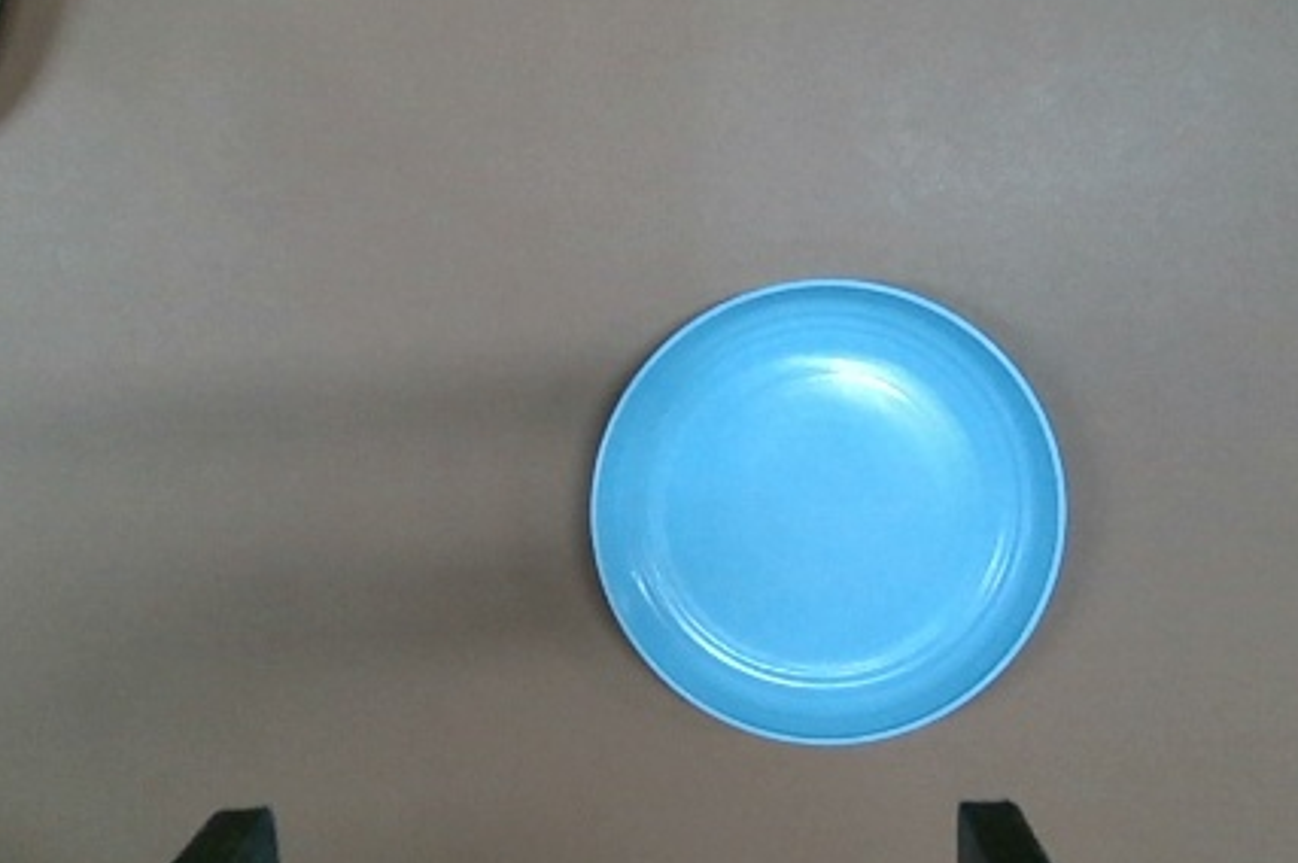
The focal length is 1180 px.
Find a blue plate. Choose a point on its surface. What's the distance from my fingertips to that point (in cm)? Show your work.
Where the fingertips would meet: at (622, 822), depth ≈ 16.4 cm
Blue plate: at (831, 478), depth ≈ 50.6 cm
Forward = object depth - fingertip depth = 50.6 - 16.4 = 34.2 cm
Right of the fingertips ≈ 6.7 cm
Down from the fingertips ≈ -2.4 cm
Straight-line distance = √(forward² + right² + down²) = √(34.2² + 6.7² + (-2.4)²) = 34.9 cm
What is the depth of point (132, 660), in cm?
54.2
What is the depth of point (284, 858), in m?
0.547
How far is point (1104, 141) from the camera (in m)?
0.493
